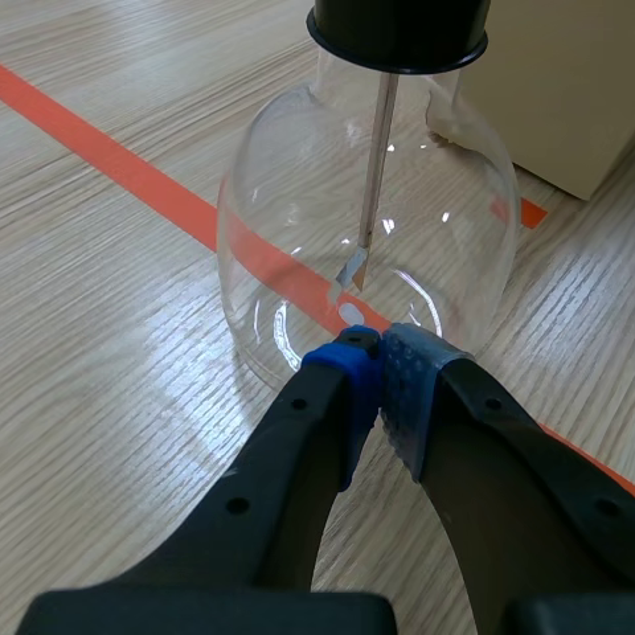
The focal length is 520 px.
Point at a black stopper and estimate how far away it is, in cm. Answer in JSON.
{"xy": [390, 36], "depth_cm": 10.3}
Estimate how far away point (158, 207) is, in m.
0.24
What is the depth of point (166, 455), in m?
0.17
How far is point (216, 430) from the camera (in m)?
0.18
